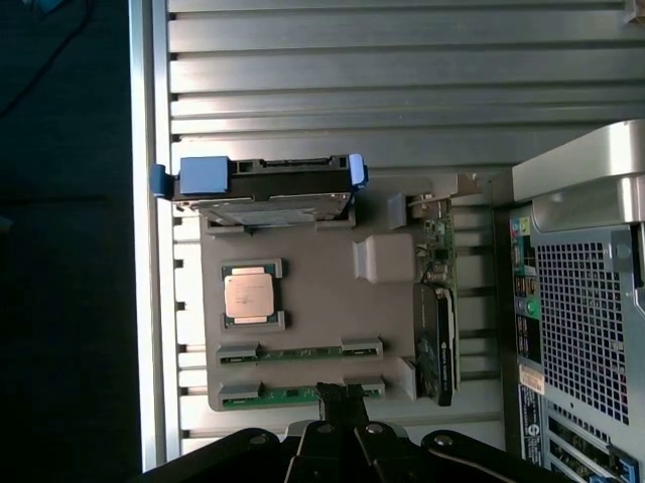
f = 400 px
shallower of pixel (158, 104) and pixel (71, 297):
Pixel (158, 104)
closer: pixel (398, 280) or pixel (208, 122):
Pixel (398, 280)
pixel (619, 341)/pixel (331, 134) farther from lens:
Pixel (331, 134)
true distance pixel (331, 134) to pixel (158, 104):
0.169 meters
